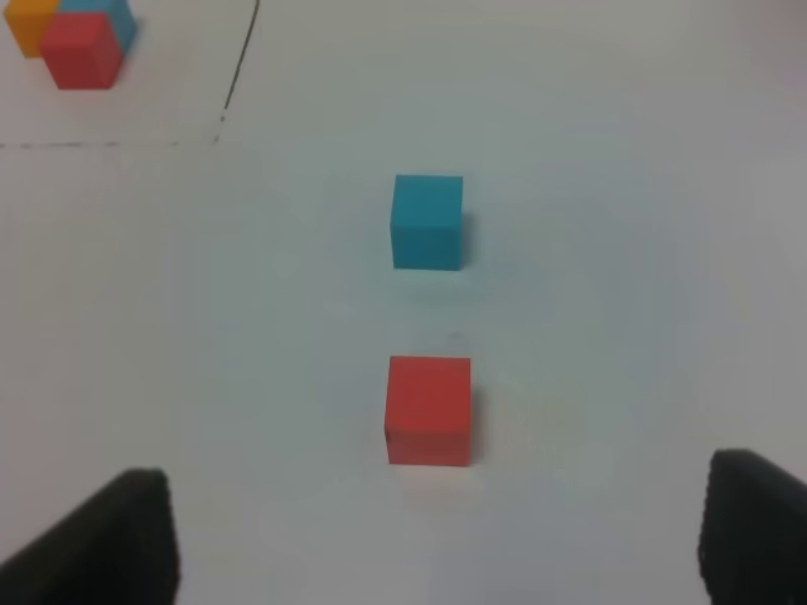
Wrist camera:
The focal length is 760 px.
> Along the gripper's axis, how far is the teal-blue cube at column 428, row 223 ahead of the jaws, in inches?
About 12.4 in, forward only.
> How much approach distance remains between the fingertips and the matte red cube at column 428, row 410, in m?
Approximately 0.212 m.
